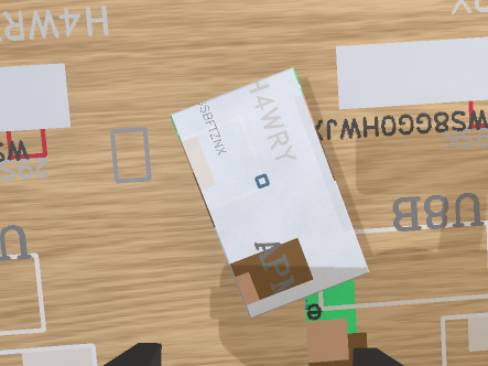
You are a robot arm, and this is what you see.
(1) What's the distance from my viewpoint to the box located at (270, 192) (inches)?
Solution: Approximately 8.6 in.
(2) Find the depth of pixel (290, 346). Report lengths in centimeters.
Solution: I'd say 26.4 cm.
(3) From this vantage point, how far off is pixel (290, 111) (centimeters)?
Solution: It's 21.5 cm away.
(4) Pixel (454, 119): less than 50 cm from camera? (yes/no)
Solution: Yes.
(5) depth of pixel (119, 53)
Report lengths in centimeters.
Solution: 25.1 cm.
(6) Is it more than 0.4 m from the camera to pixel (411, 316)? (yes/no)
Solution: No.
